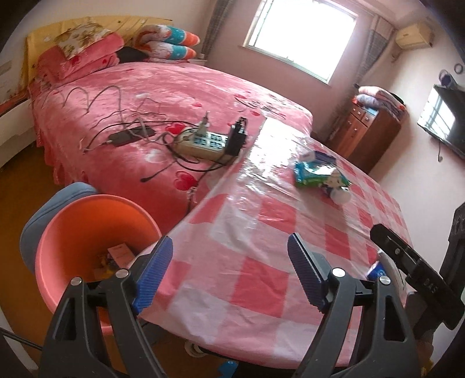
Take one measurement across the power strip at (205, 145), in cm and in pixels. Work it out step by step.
True size ≈ 12.7 cm
Edge pixels: (176, 139), (224, 149)
Size in pixels = √((224 - 176)² + (149 - 139)²) = 49 px
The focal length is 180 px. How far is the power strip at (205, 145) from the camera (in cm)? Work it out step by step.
Depth = focal length · true size / size in pixels = 180 · 12.7 / 49 = 46.7 cm
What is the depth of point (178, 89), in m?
0.81
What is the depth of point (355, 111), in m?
1.62
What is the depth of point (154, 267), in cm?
8.3
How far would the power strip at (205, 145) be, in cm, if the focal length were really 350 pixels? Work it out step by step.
Depth = focal length · true size / size in pixels = 350 · 12.7 / 49 = 90.7 cm
